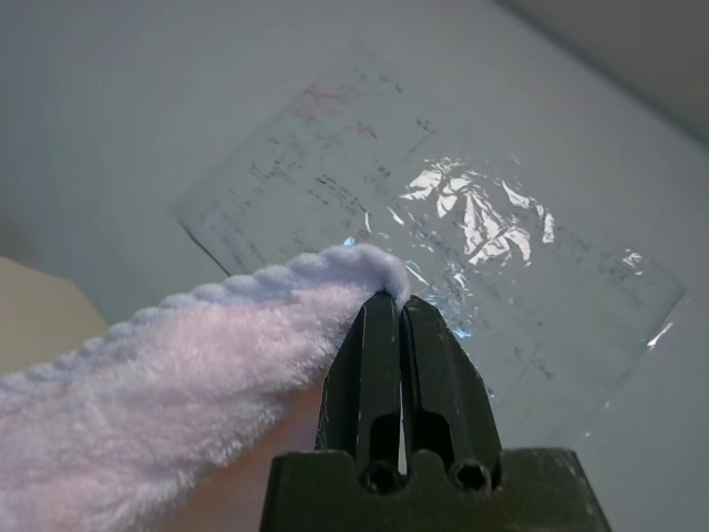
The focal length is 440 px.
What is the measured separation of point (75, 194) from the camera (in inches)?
52.68

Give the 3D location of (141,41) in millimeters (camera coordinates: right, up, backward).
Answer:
(-709, 772, -1472)

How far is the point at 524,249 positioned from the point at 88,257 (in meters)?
1.256

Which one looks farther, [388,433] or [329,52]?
[329,52]

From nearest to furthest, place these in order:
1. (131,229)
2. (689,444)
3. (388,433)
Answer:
1. (388,433)
2. (689,444)
3. (131,229)

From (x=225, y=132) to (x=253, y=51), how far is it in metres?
0.310

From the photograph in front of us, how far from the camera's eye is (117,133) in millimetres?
1382

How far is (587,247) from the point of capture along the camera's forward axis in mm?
1183

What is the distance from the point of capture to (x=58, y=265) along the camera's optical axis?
128.9 centimetres

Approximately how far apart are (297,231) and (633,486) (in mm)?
1048

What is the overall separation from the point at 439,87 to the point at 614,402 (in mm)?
1012

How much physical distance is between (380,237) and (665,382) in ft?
2.634

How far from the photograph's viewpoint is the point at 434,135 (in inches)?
51.78

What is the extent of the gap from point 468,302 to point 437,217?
0.254m

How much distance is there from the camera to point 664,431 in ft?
3.428

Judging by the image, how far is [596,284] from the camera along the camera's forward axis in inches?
45.37

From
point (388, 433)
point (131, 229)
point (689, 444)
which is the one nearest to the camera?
point (388, 433)

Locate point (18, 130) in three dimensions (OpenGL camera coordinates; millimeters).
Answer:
(-1078, 450, -1407)

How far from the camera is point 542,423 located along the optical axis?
3.517 ft

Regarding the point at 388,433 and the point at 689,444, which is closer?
the point at 388,433

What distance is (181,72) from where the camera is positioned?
142.9cm

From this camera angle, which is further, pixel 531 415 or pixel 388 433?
pixel 531 415

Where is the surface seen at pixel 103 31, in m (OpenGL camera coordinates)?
(-0.848, 0.817, -1.490)
